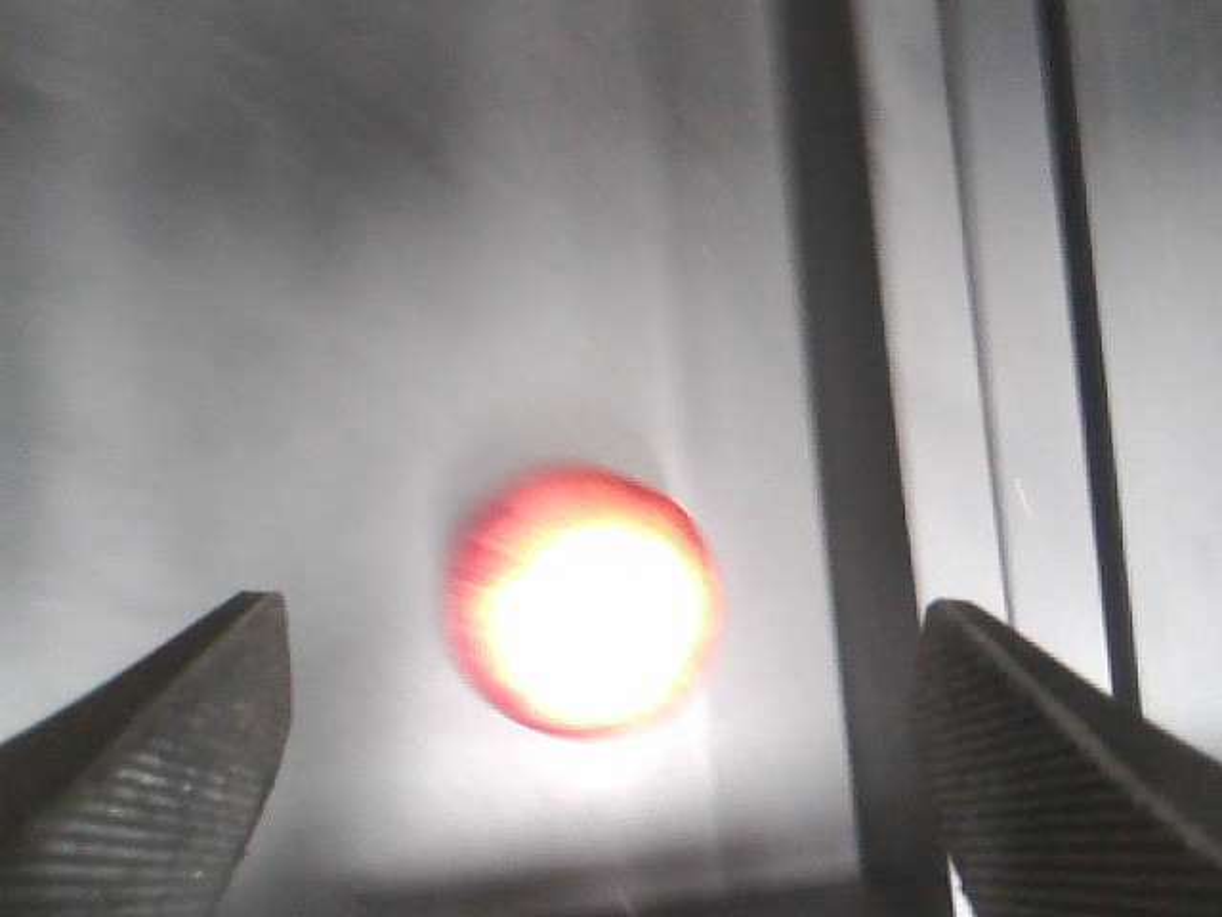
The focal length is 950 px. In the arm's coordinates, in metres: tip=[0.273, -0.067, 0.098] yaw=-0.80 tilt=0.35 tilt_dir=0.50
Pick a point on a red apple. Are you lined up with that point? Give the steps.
Red apple: at (583, 602)
Going straight down, the gripper lands at: (547, 524)
Error right in the picture ≈ 0.010 m
Error up in the picture ≈ -0.020 m
Picture right, in the arm's axes = (cos(yaw), sin(yaw)) = (cos(-0.80), sin(-0.80)) = (0.697, -0.717)
Picture up, in the arm's axes = (-sin(yaw), cos(yaw)) = (0.717, 0.697)
Move = error right · picture right + error up · picture up = 0.010 · (0.697, -0.717) + (-0.020) · (0.717, 0.697) = (-0.007, -0.021) m
Target = tip + move = (0.273, -0.067) + (-0.007, -0.021) = (0.266, -0.088) m
Length of the move = √((-0.007)² + (-0.021)²) = 0.022 m
Lined up (within 0.02 m)? 0.022 ≥ 0.02, so no
